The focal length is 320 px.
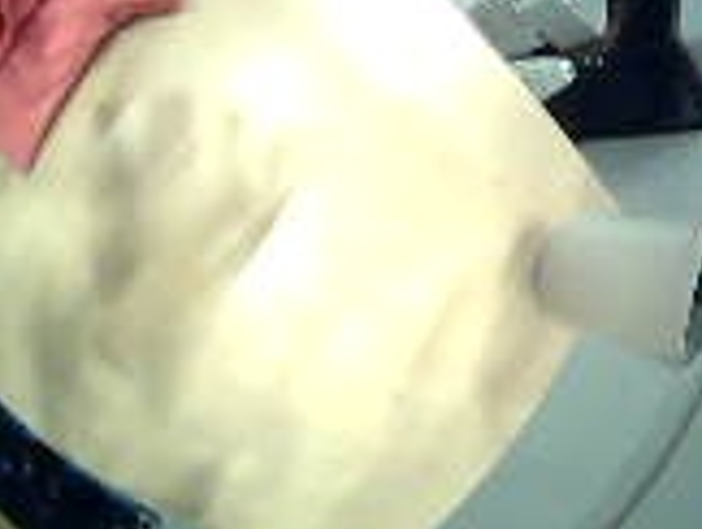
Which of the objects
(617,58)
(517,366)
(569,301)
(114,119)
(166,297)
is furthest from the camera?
(617,58)

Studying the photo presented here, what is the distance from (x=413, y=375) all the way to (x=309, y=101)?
0.332 meters

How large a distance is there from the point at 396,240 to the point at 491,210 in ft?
0.429

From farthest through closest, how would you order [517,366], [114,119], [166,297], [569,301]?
[517,366] > [569,301] > [166,297] > [114,119]

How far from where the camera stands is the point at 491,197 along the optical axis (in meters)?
0.372

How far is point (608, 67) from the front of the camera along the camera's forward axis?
0.721 metres

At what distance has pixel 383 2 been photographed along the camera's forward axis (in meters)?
0.268

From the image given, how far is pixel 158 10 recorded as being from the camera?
0.704 ft

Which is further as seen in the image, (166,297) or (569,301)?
(569,301)

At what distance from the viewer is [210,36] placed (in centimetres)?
24.3

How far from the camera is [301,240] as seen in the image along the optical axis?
1.066 ft

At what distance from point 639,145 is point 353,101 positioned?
1.249 metres

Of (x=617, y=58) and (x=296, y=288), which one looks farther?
(x=617, y=58)

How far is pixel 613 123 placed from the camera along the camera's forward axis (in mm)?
942

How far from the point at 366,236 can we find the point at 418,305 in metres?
0.105

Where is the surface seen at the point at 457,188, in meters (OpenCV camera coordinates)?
(0.121, -0.082, 0.355)

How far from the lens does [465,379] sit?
1.429 ft

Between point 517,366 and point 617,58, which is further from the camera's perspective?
point 617,58

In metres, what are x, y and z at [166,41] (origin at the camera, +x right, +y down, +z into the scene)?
(-0.183, -0.183, 0.235)

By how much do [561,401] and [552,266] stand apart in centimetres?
65.9

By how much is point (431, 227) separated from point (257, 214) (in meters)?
0.183

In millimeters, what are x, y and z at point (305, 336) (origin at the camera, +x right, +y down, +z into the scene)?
(-47, 74, 355)

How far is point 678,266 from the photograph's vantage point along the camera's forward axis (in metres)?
0.238
